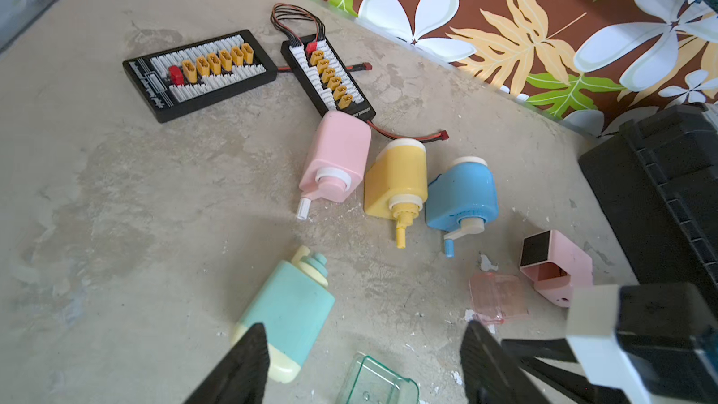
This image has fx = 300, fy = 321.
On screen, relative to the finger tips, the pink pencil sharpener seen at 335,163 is higher.
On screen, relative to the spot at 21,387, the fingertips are higher.
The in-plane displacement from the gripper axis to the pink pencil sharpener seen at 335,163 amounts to 32 mm to the left and 37 mm down.
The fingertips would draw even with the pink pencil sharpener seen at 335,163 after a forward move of 195 mm.
